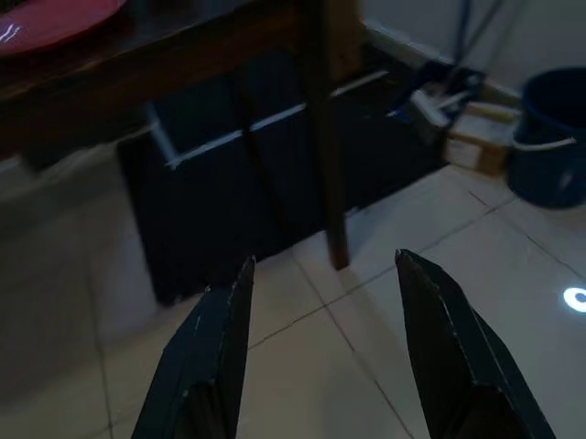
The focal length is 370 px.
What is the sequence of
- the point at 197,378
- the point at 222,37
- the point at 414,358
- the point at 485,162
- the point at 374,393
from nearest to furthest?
the point at 197,378 → the point at 414,358 → the point at 222,37 → the point at 374,393 → the point at 485,162

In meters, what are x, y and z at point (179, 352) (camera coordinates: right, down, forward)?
(-0.023, 0.026, 0.071)

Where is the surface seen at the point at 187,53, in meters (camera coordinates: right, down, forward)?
(-0.133, -0.199, 0.446)

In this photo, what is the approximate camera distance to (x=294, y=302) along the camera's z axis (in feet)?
3.01

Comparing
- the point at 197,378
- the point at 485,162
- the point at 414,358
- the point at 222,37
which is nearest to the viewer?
the point at 197,378

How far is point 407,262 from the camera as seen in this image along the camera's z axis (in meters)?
0.10

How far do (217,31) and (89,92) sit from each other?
0.17 metres

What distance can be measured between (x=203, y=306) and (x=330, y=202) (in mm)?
712

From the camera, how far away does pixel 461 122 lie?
107.4cm

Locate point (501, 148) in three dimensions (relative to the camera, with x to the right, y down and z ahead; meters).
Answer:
(0.545, -0.187, 0.986)

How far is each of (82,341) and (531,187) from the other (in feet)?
3.97

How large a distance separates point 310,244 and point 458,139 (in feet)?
1.70

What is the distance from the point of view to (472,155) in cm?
105.4

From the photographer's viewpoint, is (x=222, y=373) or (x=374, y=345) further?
(x=374, y=345)

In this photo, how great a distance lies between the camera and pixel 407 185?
3.594 ft

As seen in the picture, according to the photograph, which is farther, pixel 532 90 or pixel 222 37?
pixel 532 90

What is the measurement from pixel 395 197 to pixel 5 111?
90.5 cm

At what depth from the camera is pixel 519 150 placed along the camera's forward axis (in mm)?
939

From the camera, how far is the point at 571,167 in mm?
849

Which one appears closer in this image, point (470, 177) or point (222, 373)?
point (222, 373)

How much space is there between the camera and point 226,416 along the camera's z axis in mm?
71

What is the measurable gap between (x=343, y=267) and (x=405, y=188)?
0.32 m

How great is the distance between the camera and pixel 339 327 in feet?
2.82
